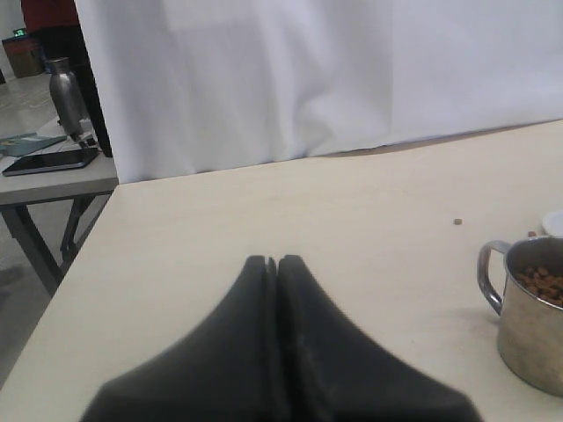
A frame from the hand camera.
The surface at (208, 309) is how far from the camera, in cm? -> 41.0 cm
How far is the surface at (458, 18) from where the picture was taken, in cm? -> 59.8 cm
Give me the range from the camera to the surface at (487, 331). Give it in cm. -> 34.8 cm
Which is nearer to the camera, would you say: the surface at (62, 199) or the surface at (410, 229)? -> the surface at (410, 229)
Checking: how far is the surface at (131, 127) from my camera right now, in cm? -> 65.2 cm
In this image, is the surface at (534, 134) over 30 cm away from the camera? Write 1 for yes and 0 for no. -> 1
